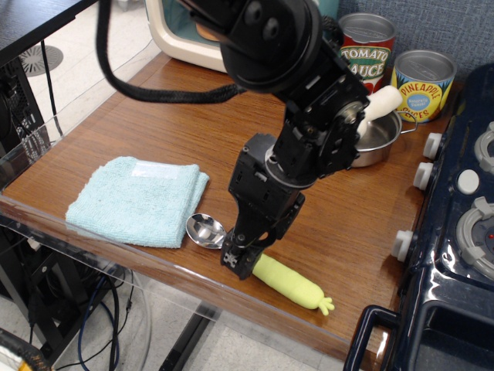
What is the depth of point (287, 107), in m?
0.301
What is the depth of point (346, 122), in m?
0.271
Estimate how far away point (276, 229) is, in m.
0.412
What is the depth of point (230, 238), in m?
0.343
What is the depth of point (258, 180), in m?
0.331
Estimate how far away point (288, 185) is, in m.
0.311
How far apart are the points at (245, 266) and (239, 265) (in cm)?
2.1
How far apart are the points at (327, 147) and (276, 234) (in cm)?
15.3
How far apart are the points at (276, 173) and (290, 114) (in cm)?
4.0
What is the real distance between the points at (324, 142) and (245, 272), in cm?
13.2
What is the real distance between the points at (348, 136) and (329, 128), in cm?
2.2
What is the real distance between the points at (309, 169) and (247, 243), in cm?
6.7
